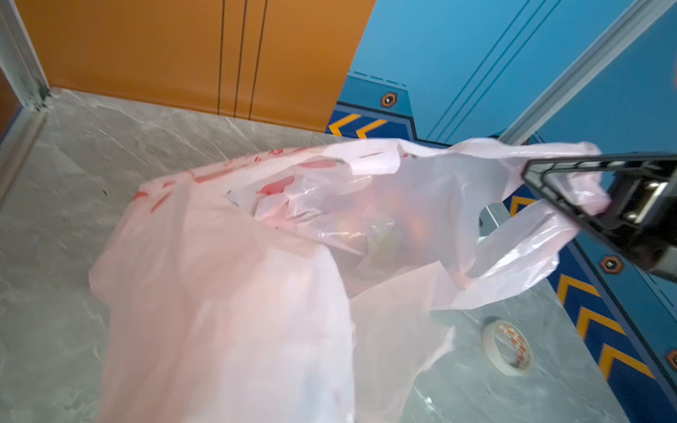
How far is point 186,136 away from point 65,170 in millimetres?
208

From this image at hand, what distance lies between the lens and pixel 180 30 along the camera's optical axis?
1.715 feet

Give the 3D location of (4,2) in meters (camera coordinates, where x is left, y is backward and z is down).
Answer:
(0.537, -0.426, -0.314)

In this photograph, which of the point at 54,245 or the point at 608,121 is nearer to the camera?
the point at 54,245

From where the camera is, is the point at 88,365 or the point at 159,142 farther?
the point at 159,142

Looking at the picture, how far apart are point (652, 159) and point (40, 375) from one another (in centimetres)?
60.4

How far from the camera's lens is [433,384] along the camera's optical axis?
1.618 feet

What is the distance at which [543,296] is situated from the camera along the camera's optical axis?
723 millimetres

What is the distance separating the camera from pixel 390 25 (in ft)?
1.978

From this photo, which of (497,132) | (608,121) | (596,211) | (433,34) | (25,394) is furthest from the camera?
(497,132)

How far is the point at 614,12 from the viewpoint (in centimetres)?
68.9

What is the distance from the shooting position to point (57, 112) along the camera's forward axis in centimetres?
50.0

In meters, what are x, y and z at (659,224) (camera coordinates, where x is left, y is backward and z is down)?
(-0.203, -0.193, 0.008)

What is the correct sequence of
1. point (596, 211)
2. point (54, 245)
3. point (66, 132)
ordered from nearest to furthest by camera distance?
point (596, 211) < point (54, 245) < point (66, 132)

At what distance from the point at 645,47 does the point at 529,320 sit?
632mm

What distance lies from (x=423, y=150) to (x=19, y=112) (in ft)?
2.413

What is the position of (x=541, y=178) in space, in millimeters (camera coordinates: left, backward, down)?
(-151, -223, -23)

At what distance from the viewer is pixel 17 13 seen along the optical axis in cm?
44.7

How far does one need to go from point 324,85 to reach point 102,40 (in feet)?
1.440

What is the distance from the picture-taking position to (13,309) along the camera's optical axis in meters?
0.335

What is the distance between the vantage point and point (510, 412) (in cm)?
52.1

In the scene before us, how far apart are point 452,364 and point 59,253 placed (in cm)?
65.8

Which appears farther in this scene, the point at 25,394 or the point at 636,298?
the point at 636,298
